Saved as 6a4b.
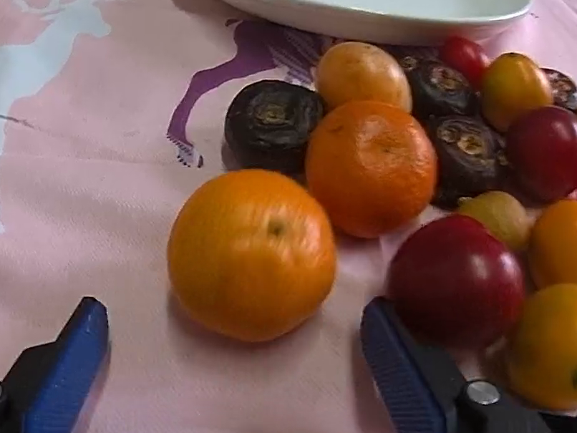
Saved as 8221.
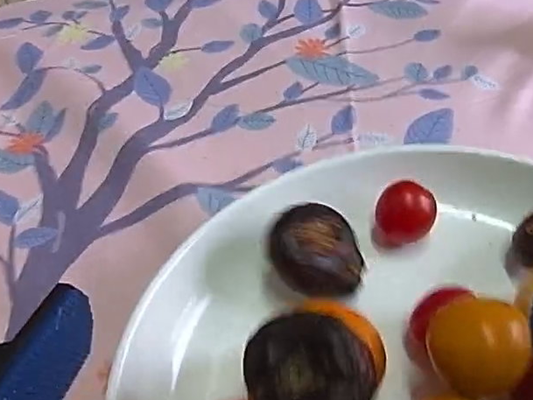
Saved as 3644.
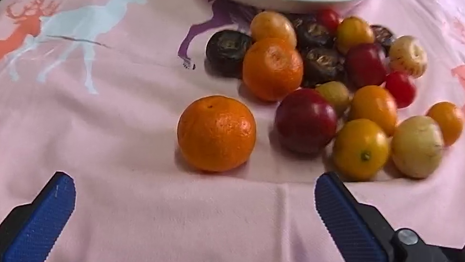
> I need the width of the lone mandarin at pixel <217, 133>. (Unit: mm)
~45 mm
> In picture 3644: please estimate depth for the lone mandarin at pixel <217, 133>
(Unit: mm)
~156 mm
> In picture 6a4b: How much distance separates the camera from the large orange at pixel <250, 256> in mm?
~103 mm
